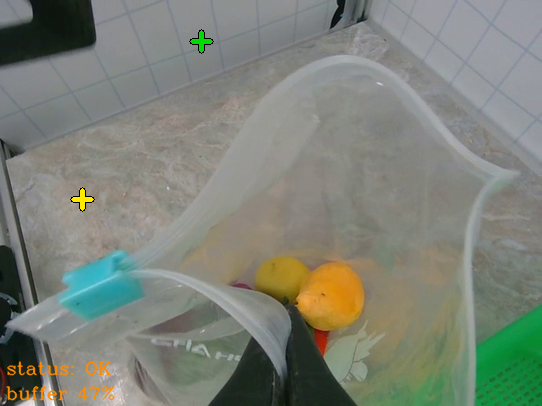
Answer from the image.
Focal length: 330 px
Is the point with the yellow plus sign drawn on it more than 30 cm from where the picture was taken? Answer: Yep
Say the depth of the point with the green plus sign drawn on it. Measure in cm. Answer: 59.8 cm
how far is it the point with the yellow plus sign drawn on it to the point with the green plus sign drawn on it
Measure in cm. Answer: 34.5 cm
